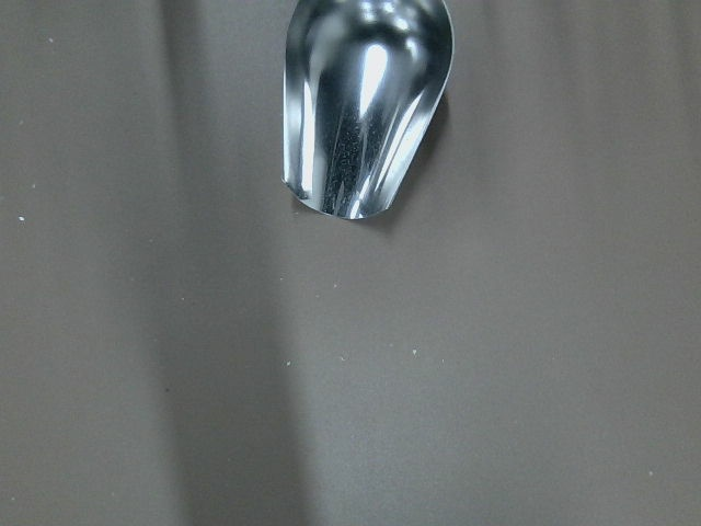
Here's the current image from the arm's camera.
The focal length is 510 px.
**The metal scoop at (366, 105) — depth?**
Around 31.9 cm.

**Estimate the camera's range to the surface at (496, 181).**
Around 33.3 cm.

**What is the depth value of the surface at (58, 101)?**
Around 33.3 cm.

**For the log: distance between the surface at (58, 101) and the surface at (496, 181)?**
Around 29.4 cm.

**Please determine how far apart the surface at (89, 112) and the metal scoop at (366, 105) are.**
Around 18.3 cm.

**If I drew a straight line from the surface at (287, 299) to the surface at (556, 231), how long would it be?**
Around 18.4 cm.

